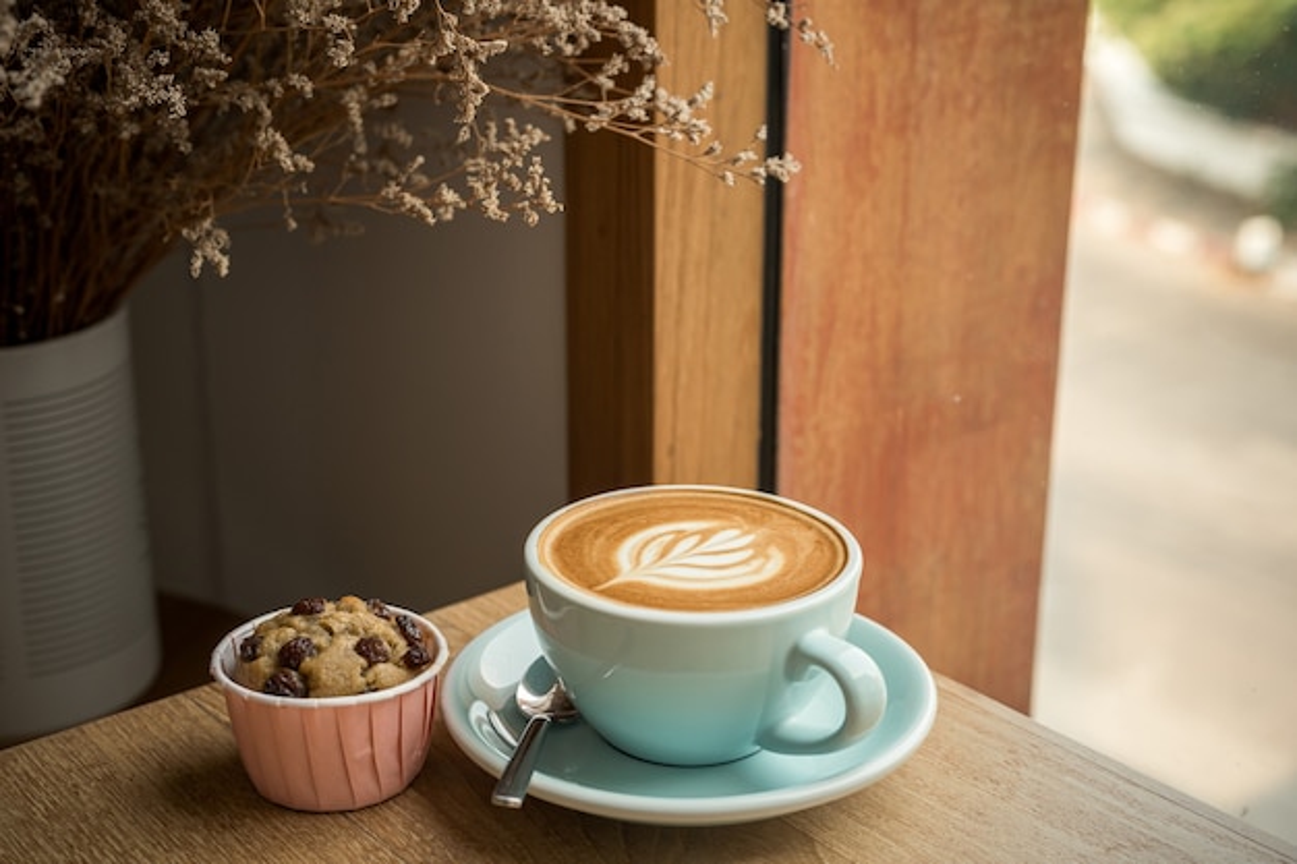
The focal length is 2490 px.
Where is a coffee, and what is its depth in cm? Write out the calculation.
Position in the image: (690, 550)
Edges: (537, 545), (844, 554)
Apparent size = √((844 − 537)² + (554 − 545)²) = 307 px
Actual size ≈ 9.9 cm
Distance from the camera = focal length × actual size / apparent size = 2490 × 9.9 / 307 = 80.3 cm
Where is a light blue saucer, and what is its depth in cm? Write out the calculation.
Position in the image: (674, 786)
Edges: (450, 732), (914, 749)
Apparent size = √((914 − 450)² + (749 − 732)²) = 464 px
Actual size ≈ 14.5 cm
Distance from the camera = focal length × actual size / apparent size = 2490 × 14.5 / 464 = 77.8 cm
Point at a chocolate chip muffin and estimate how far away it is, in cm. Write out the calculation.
Position in the image: (332, 649)
Edges: (239, 657), (425, 641)
Apparent size = √((425 − 239)² + (657 − 641)²) = 187 px
Actual size ≈ 5.9 cm
Distance from the camera = focal length × actual size / apparent size = 2490 × 5.9 / 187 = 78.6 cm
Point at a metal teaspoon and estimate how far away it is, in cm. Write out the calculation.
Position in the image: (531, 736)
Edges: (504, 804), (556, 678)
Apparent size = √((556 − 504)² + (804 − 678)²) = 136 px
Actual size ≈ 4.4 cm
Distance from the camera = focal length × actual size / apparent size = 2490 × 4.4 / 136 = 80.6 cm
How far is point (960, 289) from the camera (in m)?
1.10
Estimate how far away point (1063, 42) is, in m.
1.09
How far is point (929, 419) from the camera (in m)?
1.12
